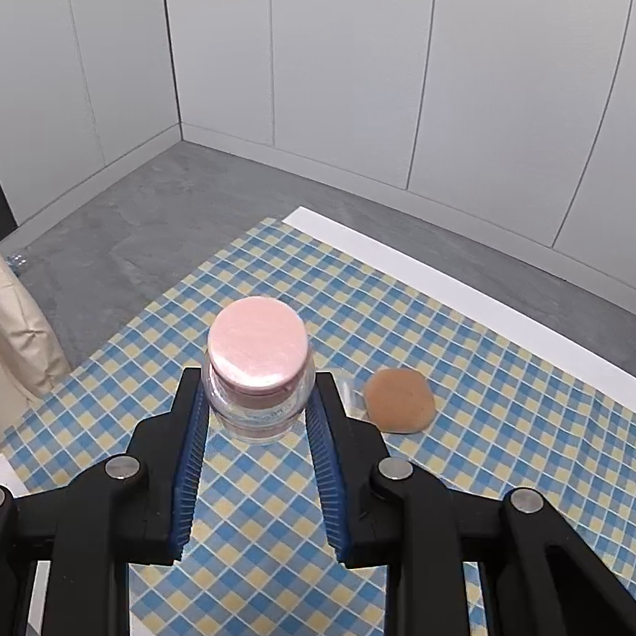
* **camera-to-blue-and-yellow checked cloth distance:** 256 mm.
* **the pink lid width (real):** 21 mm.
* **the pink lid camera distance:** 93 mm.
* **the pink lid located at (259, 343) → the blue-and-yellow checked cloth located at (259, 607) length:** 284 mm.
